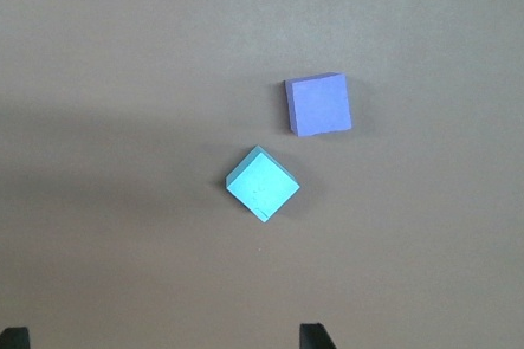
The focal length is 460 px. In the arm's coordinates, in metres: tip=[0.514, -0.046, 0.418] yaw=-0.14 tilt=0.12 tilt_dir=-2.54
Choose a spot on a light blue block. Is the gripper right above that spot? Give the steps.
Light blue block: at (258, 182)
Where the gripper would land: (213, 146)
Error right in the picture: about 0.053 m
Error up in the picture: about -0.033 m
Picture right, in the arm's axes = (cos(yaw), sin(yaw)) = (cos(-0.14), sin(-0.14)) = (0.990, -0.140)
Picture up, in the arm's axes = (-sin(yaw), cos(yaw)) = (0.140, 0.990)
Move = error right * picture right + error up * picture up = 0.053 * (0.990, -0.140) + (-0.033) * (0.140, 0.990) = (0.048, -0.040) m
Goal = tip + move = (0.514, -0.046) + (0.048, -0.040) = (0.562, -0.086) m
Distance to move = sqrt(0.048^2 + (-0.040)^2) = 0.062 m
Lined up (within 0.02 m)? 0.062 >= 0.02, so no
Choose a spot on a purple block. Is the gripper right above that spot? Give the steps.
Purple block: at (318, 97)
Where the gripper would land: (213, 146)
Error right in the picture: about 0.116 m
Error up in the picture: about 0.063 m
Picture right, in the arm's axes = (cos(yaw), sin(yaw)) = (cos(-0.14), sin(-0.14)) = (0.990, -0.140)
Picture up, in the arm's axes = (-sin(yaw), cos(yaw)) = (0.140, 0.990)
Move = error right * picture right + error up * picture up = 0.116 * (0.990, -0.140) + 0.063 * (0.140, 0.990) = (0.124, 0.046) m
Goal = tip + move = (0.514, -0.046) + (0.124, 0.046) = (0.638, 0.000) m
Distance to move = sqrt(0.124^2 + 0.046^2) = 0.132 m
Lined up (within 0.02 m)? 0.132 >= 0.02, so no
